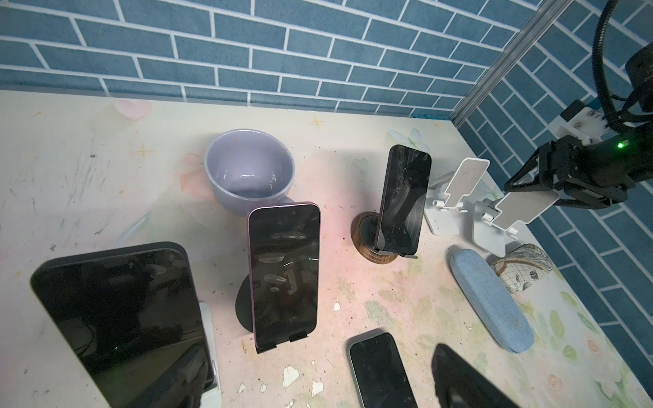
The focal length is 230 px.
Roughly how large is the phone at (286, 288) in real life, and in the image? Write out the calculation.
Physical size ≈ 14.3 cm
Edges: (283, 205), (288, 340)
Size in the image = √((288 − 283)² + (340 − 205)²) = 135 px
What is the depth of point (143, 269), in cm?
13.7
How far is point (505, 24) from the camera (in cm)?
53.0
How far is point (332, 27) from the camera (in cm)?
43.1
